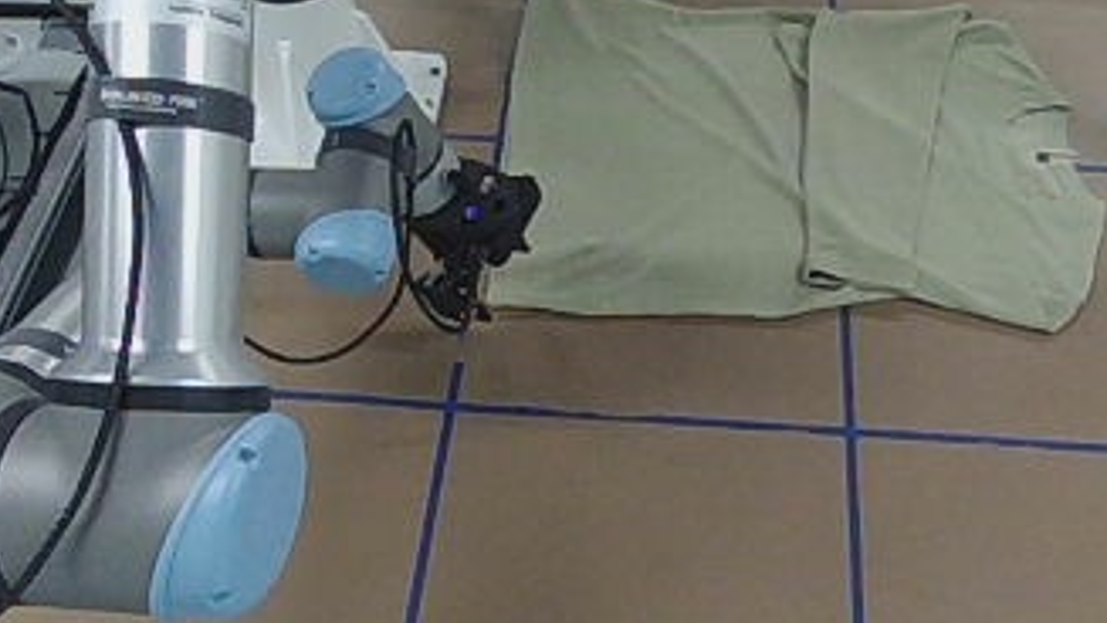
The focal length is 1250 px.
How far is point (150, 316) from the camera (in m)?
0.65
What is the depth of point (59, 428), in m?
0.66
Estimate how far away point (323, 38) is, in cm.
131.6
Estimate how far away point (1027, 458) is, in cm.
121.9
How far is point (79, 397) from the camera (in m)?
0.65
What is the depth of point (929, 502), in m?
1.19
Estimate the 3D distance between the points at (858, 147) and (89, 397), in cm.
104.9
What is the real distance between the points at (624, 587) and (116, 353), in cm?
58.0
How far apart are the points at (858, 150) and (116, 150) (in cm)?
100.2
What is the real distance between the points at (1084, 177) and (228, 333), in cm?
110.0
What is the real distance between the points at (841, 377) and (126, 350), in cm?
78.8
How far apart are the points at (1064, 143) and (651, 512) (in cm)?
71.0
